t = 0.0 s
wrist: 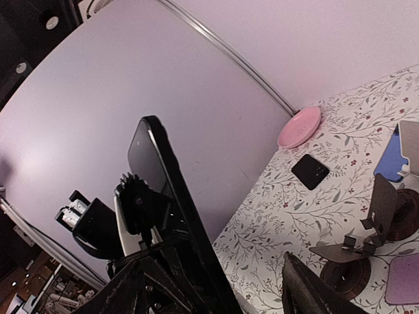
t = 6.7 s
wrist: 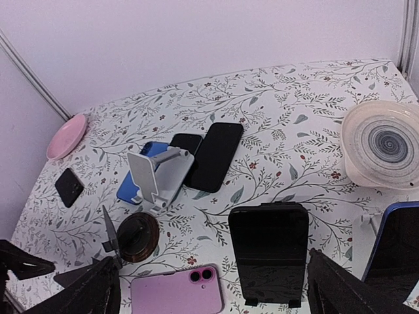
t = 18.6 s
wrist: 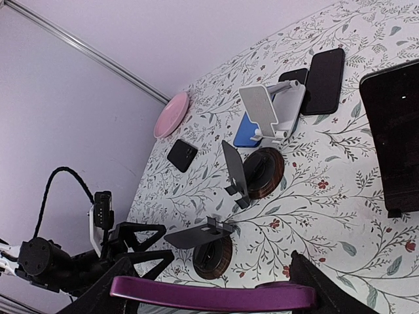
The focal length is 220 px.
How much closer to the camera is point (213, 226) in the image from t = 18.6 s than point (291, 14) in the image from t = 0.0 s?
181 millimetres
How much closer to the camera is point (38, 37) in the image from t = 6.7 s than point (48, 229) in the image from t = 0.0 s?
102 millimetres
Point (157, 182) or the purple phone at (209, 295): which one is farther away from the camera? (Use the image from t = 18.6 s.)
Point (157, 182)
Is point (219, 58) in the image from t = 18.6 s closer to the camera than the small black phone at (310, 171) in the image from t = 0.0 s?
No
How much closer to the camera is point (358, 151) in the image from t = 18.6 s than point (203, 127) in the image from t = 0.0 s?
574 millimetres
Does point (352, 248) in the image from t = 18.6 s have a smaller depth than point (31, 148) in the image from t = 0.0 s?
Yes
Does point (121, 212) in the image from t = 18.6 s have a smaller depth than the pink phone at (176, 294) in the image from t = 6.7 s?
No
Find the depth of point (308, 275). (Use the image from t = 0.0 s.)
About 71 millimetres
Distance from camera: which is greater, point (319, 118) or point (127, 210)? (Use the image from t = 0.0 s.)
Point (319, 118)
